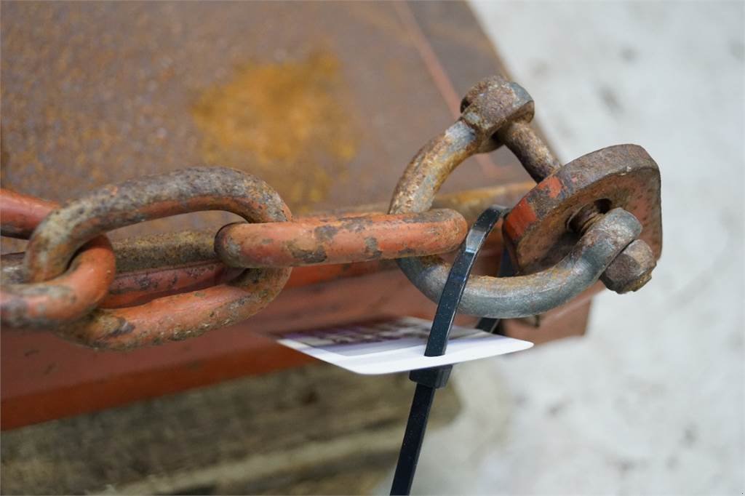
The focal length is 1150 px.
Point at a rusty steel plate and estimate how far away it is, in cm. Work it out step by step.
Pixel: (577, 193)
Edge pixels: (506, 241), (658, 169)
Span in the image = √((658 - 506)² + (241 - 169)²) = 168 px
Real span ≈ 5.5 cm
Depth = focal length · real span / span in the image = 1150 · 5.5 / 168 = 37.6 cm
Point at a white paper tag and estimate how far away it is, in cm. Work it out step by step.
Pixel: (395, 346)
Edge pixels: (279, 342), (531, 344)
Span in the image = √((531 - 279)² + (344 - 342)²) = 252 px
Real span ≈ 8.5 cm
Depth = focal length · real span / span in the image = 1150 · 8.5 / 252 = 38.8 cm
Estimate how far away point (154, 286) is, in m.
0.373
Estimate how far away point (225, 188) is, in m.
0.340
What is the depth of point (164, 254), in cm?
37.5
